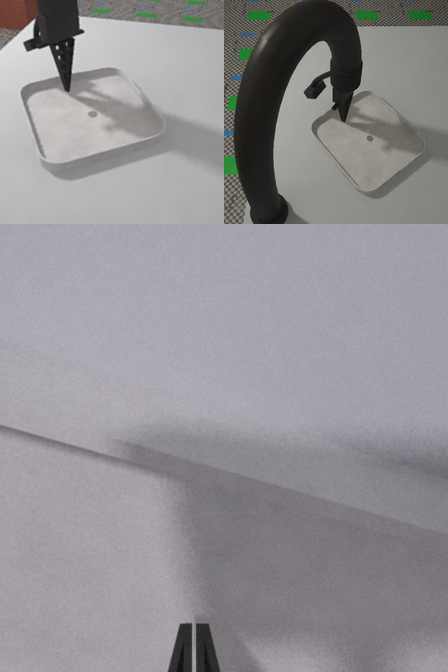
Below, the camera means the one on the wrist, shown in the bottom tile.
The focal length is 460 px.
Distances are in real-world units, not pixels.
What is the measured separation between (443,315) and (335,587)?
6.4 centimetres

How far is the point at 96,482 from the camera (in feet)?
0.302

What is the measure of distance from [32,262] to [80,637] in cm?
9.0

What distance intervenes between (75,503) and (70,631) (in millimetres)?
41

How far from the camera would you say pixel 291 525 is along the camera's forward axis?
3.95 inches

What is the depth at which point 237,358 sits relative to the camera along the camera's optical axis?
0.084 m

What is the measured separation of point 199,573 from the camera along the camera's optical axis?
4.19 inches

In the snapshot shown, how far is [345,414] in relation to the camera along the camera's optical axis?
0.091 metres

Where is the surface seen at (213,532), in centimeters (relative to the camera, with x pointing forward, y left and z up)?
(10.0, 0.2, -1.8)

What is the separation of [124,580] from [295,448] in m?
0.052

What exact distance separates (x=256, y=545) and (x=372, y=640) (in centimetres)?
4.6

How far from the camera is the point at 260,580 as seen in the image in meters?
0.109

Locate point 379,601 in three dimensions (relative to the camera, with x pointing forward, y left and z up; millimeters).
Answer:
(114, -38, -37)

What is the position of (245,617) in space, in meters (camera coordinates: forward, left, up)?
(0.115, -0.005, -0.042)

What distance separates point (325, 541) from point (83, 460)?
0.055 metres

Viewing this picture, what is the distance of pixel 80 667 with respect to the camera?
4.79 inches

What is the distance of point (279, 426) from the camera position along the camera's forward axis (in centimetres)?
9.1

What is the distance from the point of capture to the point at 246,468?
0.238 ft
